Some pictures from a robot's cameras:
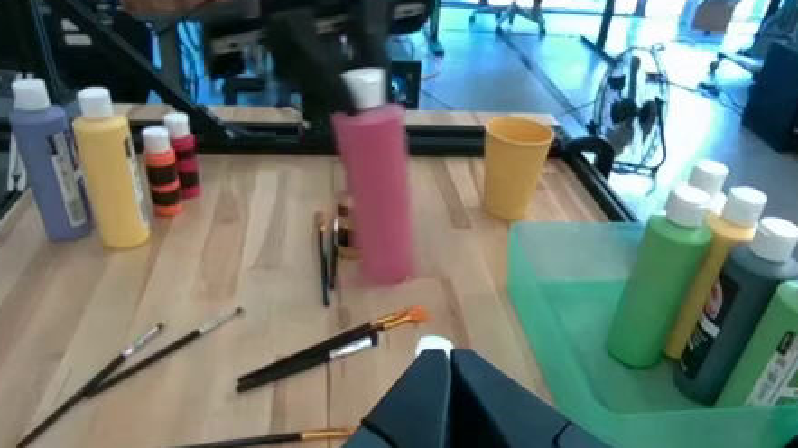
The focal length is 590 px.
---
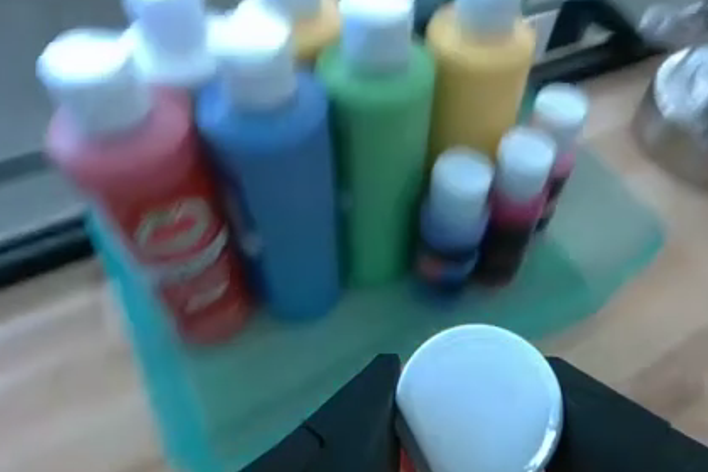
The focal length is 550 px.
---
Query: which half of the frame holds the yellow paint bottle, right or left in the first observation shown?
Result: left
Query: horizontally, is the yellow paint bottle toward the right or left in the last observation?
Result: right
